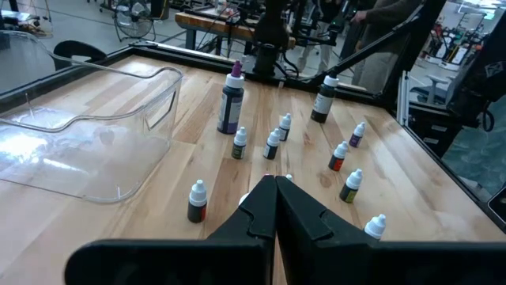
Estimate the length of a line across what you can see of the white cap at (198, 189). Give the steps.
True span ≈ 2.6 cm
Edge pixels: (198, 180), (198, 206)
Span in the image = 206 - 180 = 26 px
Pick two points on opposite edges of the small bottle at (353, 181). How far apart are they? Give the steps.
True span ≈ 4.8 cm
Edge pixels: (344, 201), (359, 169)
Span in the image = √((359 - 344)² + (201 - 169)²) = 35 px
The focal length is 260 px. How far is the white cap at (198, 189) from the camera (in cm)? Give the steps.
Depth = focal length · true span / span in the image = 260 · 2.6 / 26 = 26.0 cm
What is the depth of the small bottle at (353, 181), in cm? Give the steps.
Depth = focal length · true span / span in the image = 260 · 4.8 / 35 = 35.7 cm
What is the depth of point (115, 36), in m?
3.482
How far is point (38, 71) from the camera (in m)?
0.470
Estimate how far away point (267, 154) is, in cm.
39.0
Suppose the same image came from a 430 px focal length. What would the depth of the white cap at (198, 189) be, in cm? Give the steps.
Depth = focal length · true span / span in the image = 430 · 2.6 / 26 = 43.0 cm
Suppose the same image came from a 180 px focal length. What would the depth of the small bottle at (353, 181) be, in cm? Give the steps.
Depth = focal length · true span / span in the image = 180 · 4.8 / 35 = 24.7 cm
